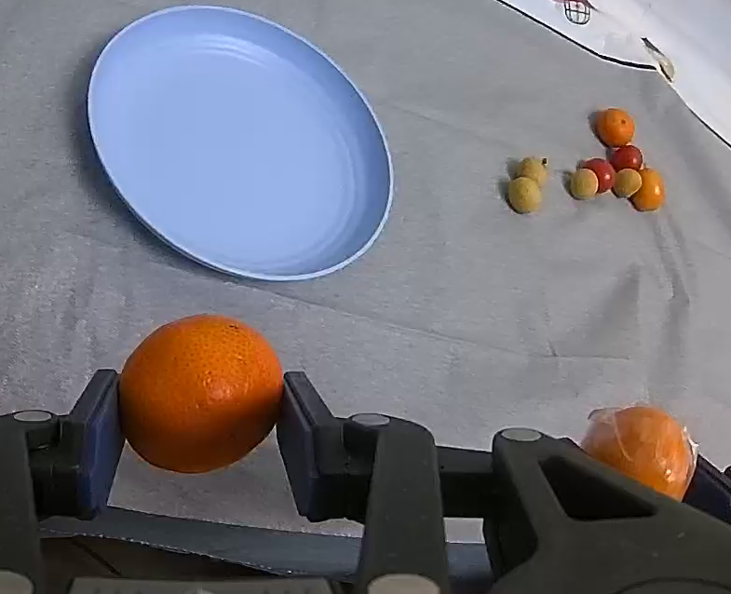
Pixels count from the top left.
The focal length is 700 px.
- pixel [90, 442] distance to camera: 0.100 meters.
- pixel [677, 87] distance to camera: 0.764 meters.
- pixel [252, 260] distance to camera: 0.384 meters.
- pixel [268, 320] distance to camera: 0.380 meters.
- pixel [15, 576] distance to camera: 0.060 meters.
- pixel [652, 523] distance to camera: 0.077 meters.
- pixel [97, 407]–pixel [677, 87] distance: 0.826 meters.
